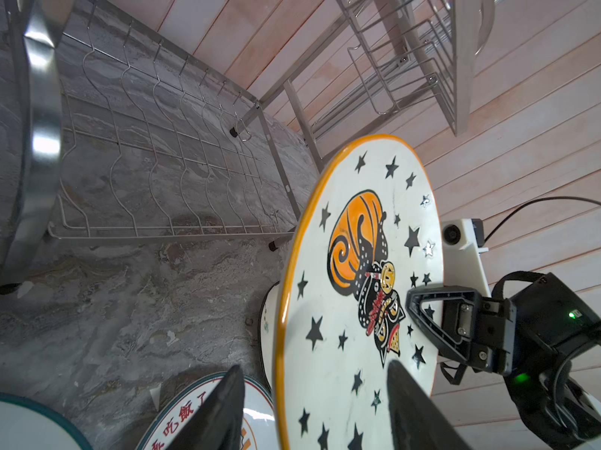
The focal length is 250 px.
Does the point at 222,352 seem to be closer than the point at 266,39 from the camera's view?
Yes

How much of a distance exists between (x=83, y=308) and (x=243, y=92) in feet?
1.164

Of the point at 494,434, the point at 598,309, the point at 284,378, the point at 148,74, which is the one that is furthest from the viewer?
the point at 494,434

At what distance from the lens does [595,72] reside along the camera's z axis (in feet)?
1.628

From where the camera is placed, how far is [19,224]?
0.461 ft

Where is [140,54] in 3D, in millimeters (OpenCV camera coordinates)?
(-237, -238, 399)

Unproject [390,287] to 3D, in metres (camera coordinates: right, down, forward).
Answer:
(0.067, 0.043, 0.180)

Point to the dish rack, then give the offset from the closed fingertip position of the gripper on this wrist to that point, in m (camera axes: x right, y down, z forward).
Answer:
(40, 136), offset (-0.125, -0.090, 0.030)

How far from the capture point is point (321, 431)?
12.2 cm

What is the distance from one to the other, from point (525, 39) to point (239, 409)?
0.851 meters

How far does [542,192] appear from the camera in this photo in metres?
0.535

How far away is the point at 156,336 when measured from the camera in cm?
25.5

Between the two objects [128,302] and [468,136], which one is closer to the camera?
[128,302]

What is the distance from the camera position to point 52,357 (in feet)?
0.651

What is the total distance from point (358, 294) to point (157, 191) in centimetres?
28.0

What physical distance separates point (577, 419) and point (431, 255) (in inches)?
9.33

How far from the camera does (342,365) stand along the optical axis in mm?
137

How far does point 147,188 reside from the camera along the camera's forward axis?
0.314 meters
